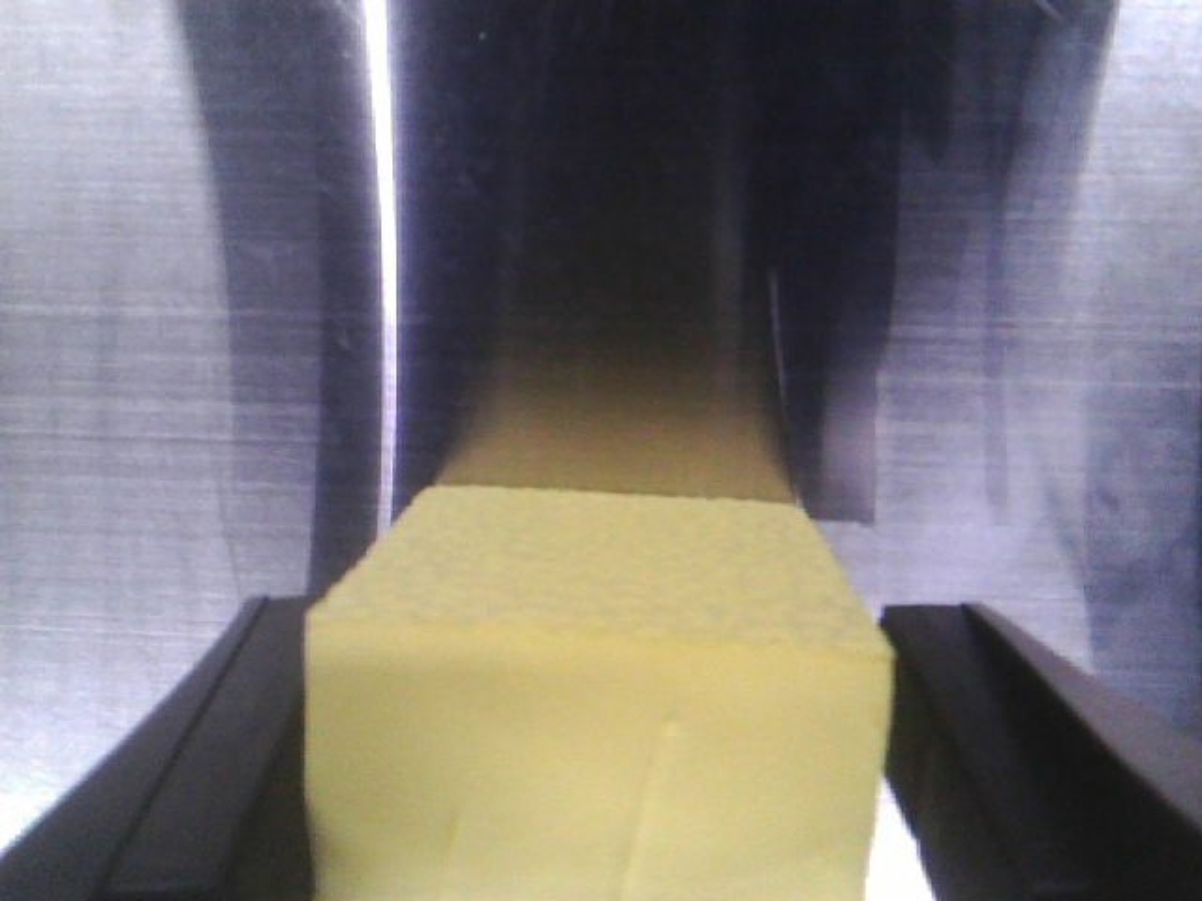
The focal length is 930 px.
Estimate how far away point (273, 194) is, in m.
0.146
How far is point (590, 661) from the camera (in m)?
0.080
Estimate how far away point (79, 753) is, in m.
0.168
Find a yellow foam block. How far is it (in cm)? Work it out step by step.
Position in the image: (583, 695)
Opposite edges: (307, 693), (889, 693)
Size in the image = 889 - 307 = 582 px
Actual size ≈ 5.1 cm
Depth = focal length · actual size / size in the image = 930 · 5.1 / 582 = 8.1 cm
